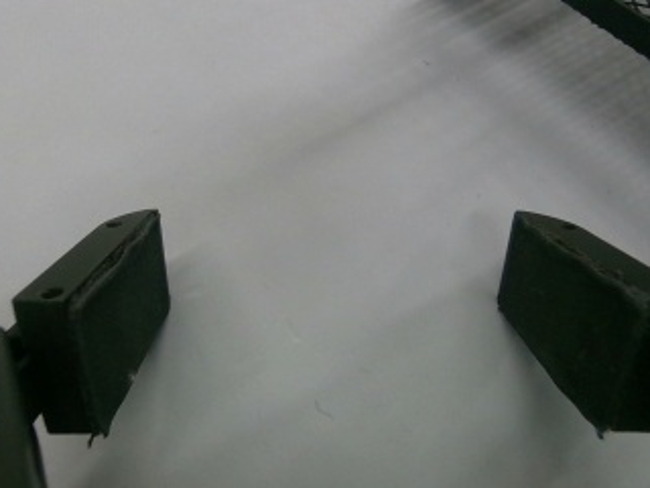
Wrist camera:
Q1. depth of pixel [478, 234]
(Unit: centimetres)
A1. 13.8 centimetres.

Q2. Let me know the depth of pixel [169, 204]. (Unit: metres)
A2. 0.138 metres.

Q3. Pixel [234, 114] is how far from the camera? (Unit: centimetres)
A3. 15.4 centimetres.

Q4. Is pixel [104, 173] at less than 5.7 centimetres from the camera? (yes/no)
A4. No.

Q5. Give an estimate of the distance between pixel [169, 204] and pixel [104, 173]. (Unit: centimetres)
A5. 2.6 centimetres.

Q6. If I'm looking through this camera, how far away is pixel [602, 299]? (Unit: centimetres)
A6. 7.8 centimetres.

